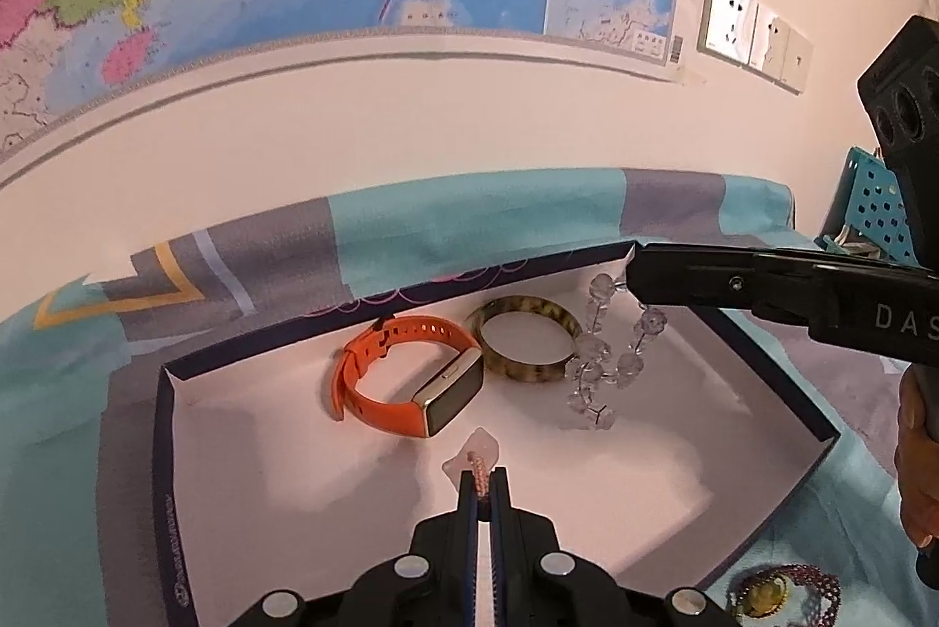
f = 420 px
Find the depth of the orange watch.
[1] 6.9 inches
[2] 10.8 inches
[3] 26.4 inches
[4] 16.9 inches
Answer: 1
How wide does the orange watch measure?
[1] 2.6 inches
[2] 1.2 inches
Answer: 1
